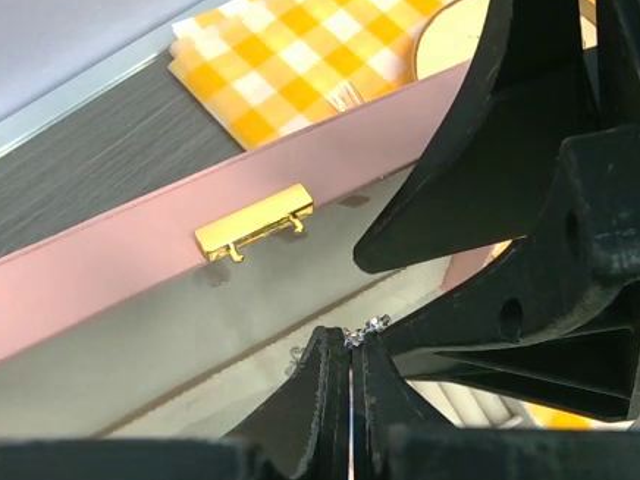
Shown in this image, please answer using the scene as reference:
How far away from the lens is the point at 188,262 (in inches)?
5.94

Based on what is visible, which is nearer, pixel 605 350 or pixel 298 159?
pixel 605 350

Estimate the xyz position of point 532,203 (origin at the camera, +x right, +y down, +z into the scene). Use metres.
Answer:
(0.061, -0.011, 0.162)

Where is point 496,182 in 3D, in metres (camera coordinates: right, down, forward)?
(0.048, -0.015, 0.154)

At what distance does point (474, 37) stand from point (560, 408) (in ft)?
1.35

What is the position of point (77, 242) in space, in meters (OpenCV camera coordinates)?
(-0.063, 0.001, 0.154)

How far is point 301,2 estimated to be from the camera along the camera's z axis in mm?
494

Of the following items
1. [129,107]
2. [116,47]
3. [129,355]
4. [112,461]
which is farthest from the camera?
[116,47]

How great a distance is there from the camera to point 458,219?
169 millimetres

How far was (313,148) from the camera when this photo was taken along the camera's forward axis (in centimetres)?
17.0

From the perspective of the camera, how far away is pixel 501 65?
0.12 meters

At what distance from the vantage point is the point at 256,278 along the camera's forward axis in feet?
0.66

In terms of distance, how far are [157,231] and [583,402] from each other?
122 mm

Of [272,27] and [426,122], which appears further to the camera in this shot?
[272,27]

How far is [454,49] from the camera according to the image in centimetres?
48.3

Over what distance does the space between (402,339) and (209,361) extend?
0.412ft

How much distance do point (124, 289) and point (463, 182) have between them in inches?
3.62

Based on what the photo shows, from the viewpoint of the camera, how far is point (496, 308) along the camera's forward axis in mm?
117

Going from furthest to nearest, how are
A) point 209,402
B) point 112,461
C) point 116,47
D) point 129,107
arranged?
point 116,47 > point 129,107 > point 209,402 > point 112,461

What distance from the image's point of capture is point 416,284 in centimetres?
30.4

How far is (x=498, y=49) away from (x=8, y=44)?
1.293 feet

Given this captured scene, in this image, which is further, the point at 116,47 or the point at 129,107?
the point at 116,47

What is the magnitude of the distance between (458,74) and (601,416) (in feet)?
0.37
